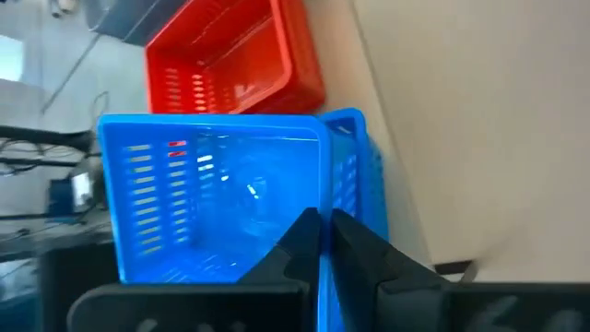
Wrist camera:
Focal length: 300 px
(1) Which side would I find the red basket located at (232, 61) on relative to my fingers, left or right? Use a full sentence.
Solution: The red basket located at (232, 61) is positioned to the gripper's left.
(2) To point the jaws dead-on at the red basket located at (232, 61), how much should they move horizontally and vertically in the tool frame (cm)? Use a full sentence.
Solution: The alignment correction needed for the red basket located at (232, 61) in the gripper frame is 7.3 centimetres left and 5.5 centimetres up.
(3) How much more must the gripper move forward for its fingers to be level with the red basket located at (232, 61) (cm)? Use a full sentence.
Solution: The forward offset of the red basket located at (232, 61) from the gripper's fingertips along the gripper's pointing direction is 20.6 centimetres.
